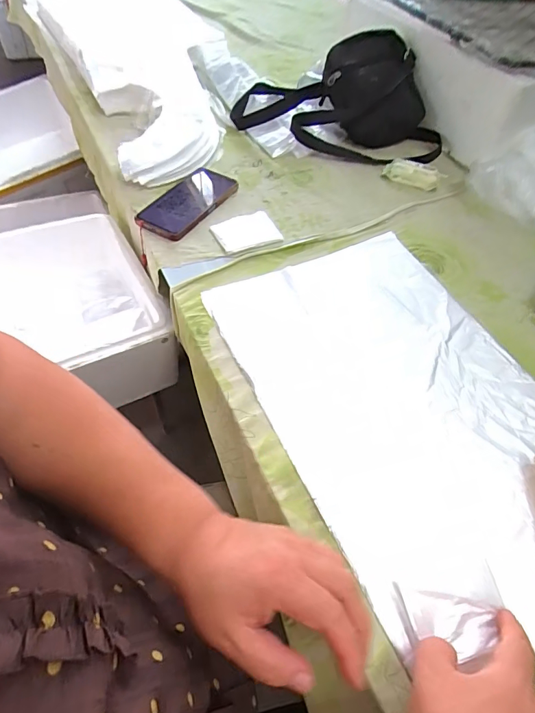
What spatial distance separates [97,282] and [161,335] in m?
0.216

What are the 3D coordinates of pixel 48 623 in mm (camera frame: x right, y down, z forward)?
(-97, 119, 184)

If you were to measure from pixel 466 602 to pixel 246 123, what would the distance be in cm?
77.3

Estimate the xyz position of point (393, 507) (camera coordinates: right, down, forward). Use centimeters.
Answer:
(11.8, 14.2, 39.0)

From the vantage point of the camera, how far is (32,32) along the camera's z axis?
1.105m

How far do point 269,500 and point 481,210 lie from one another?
22.12 inches

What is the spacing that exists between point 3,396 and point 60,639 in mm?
174

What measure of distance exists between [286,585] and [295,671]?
51 millimetres

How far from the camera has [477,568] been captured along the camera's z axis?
1.164 feet

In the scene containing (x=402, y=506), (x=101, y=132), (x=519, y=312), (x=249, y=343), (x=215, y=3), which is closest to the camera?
(x=402, y=506)

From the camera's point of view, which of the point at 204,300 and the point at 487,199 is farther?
the point at 487,199

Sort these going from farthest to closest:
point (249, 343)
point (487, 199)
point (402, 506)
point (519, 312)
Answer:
1. point (487, 199)
2. point (519, 312)
3. point (249, 343)
4. point (402, 506)

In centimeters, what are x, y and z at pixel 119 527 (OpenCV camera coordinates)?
(-10.7, 12.3, 30.0)

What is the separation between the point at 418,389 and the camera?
45.6 centimetres

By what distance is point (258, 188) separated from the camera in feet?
2.197

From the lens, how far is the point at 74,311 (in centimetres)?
68.0

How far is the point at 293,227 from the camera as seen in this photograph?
618 mm

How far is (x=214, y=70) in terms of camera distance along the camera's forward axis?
0.897 m

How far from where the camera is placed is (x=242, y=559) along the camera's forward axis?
282 millimetres

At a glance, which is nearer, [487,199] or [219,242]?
[219,242]

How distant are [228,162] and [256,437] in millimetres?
504

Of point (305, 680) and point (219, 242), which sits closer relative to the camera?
point (305, 680)

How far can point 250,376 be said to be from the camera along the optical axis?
461mm
